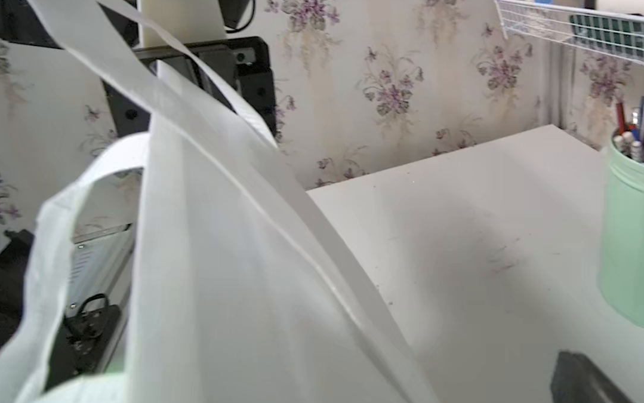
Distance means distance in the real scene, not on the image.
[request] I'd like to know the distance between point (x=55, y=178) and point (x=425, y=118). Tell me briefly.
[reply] ~62.2 cm
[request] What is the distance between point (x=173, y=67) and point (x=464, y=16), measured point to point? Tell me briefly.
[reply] Straight line: 56.6 cm.
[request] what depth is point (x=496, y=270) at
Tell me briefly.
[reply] About 44.9 cm from the camera.
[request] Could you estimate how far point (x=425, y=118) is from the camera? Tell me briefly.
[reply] About 72.5 cm from the camera.
